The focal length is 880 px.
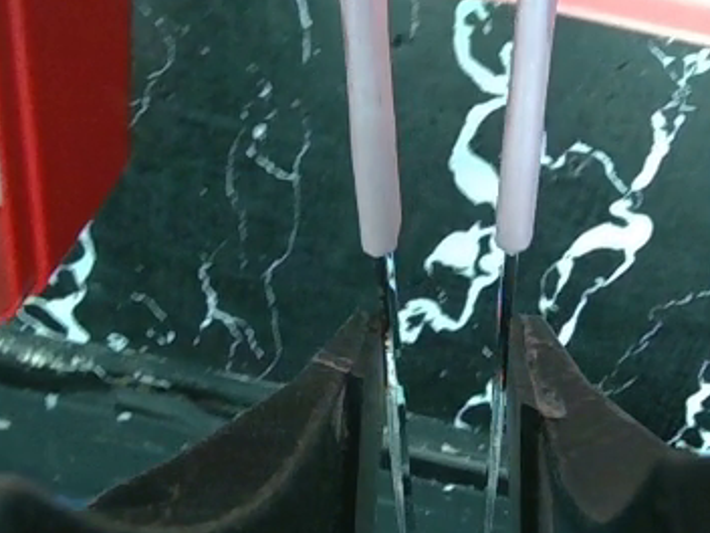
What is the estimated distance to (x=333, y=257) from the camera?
280 mm

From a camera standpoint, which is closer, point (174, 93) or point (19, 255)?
point (19, 255)

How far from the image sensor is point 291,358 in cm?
31.2

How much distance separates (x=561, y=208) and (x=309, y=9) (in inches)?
3.61

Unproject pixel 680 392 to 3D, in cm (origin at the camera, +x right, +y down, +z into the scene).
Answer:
(11.3, 4.4, 29.3)

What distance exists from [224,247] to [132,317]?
4.9 cm

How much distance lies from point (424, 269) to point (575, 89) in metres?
0.078

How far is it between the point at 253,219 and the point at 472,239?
0.221 ft

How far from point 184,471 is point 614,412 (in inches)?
1.78

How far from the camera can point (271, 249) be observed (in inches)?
11.10

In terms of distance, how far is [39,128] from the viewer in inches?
7.92

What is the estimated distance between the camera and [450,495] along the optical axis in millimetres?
349

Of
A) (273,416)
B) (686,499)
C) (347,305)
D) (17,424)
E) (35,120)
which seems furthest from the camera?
(17,424)

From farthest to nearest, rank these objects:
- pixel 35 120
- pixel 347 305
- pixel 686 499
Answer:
pixel 347 305
pixel 35 120
pixel 686 499

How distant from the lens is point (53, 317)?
1.037 ft

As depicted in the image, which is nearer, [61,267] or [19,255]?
[19,255]

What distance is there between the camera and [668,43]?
215mm

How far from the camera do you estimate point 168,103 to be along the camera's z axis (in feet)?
0.833

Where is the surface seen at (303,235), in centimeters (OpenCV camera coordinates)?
(-1.5, -1.0, 27.6)

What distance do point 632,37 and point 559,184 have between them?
49mm

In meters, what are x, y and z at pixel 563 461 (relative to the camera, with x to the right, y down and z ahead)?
(0.020, 0.018, 0.081)

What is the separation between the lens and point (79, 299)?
1.014ft

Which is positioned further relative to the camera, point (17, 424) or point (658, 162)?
point (17, 424)
